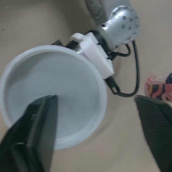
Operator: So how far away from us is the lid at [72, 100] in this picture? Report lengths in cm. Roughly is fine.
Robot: It's roughly 10cm from the lens.
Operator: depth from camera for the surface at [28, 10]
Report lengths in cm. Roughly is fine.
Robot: About 22cm from the camera.
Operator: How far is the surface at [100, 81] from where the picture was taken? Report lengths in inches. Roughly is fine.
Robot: Roughly 4in.
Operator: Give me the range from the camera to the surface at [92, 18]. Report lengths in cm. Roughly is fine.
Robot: 24cm or so.
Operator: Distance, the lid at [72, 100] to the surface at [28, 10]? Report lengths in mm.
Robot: It's about 192mm.
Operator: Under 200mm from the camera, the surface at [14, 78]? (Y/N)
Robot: Y.
